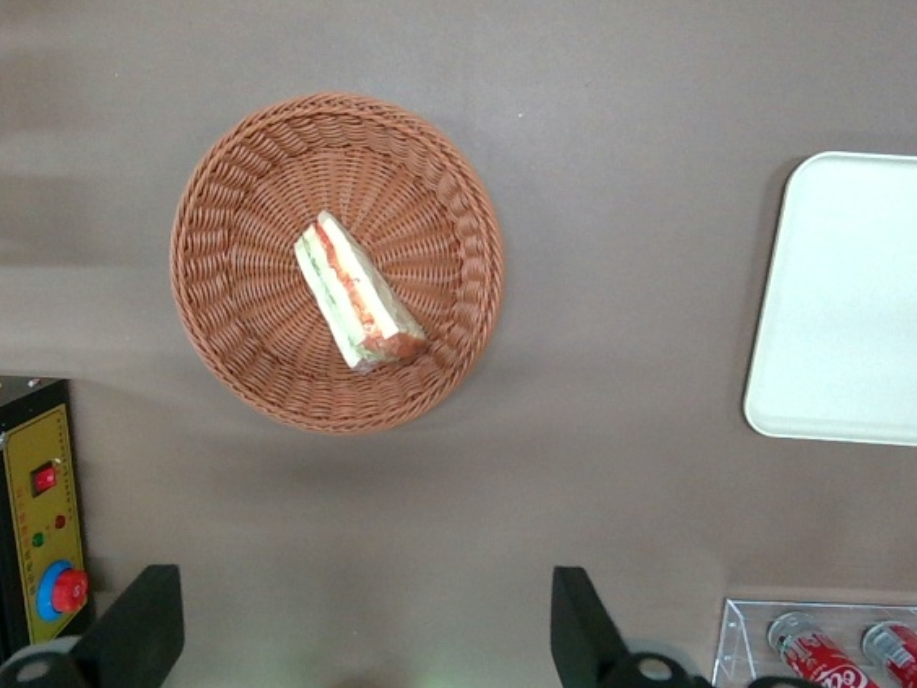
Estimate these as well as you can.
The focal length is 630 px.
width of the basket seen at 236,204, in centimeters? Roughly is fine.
29 cm.

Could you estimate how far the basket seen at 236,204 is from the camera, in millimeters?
574 mm.

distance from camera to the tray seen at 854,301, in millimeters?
585 mm.

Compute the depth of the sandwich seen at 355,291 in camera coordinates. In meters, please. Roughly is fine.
0.51 m.

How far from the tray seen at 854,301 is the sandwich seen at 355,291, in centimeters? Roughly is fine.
46 cm.

